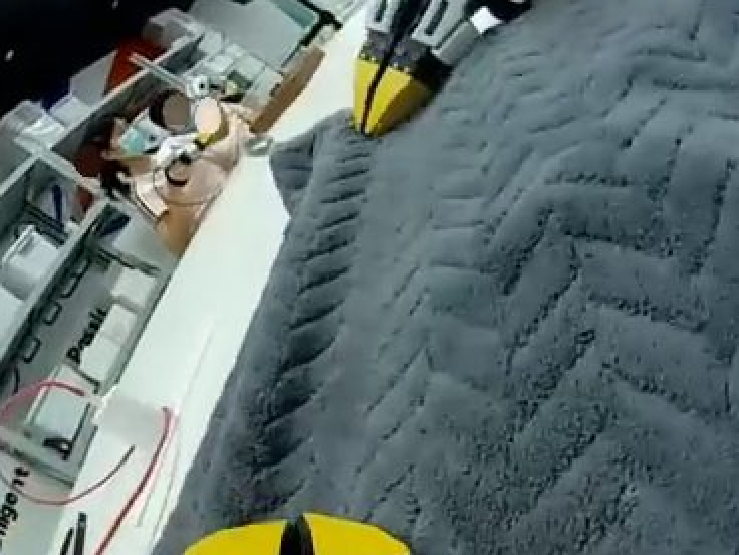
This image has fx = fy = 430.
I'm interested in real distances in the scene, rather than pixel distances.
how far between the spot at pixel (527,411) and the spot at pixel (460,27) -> 0.224 meters
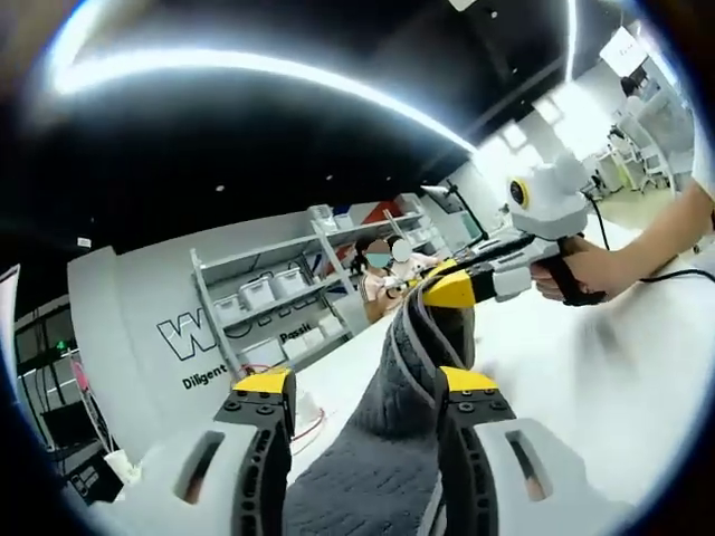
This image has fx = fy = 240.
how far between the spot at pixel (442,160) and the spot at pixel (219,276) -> 4.841 meters
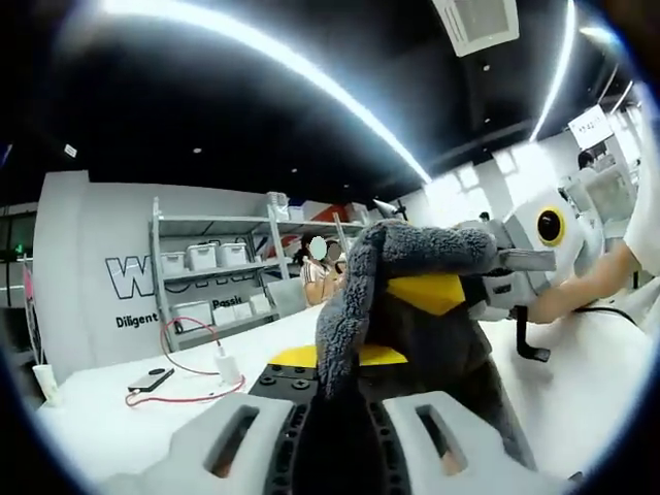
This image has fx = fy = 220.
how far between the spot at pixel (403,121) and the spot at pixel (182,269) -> 3.480 meters
